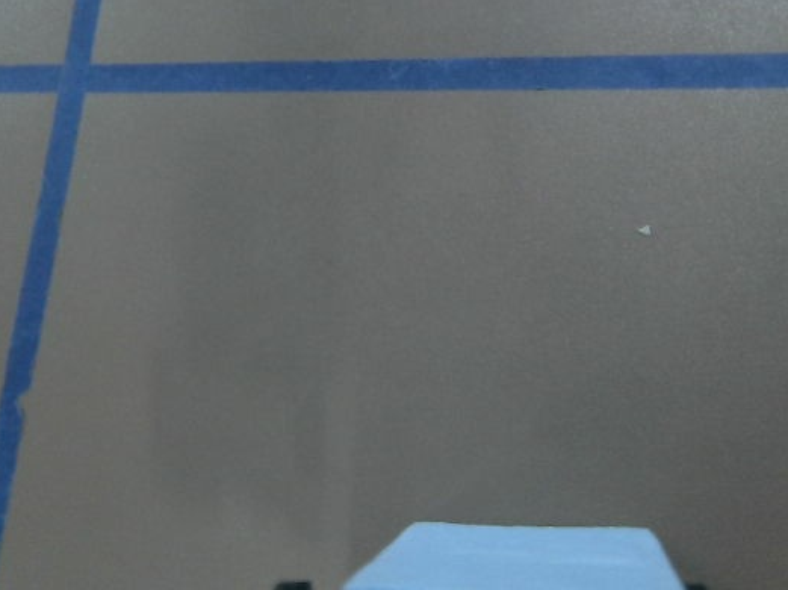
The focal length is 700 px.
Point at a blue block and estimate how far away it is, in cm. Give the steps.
Pixel: (433, 555)
Endpoints: (377, 556), (666, 556)
Size in the image = 666 − 377 = 289 px
Actual size ≈ 6.7 cm
Depth = focal length × actual size ÷ size in the image = 700 × 6.7 ÷ 289 = 16.2 cm
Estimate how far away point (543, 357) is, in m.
0.186
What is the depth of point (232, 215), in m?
0.212
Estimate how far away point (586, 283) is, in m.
0.188
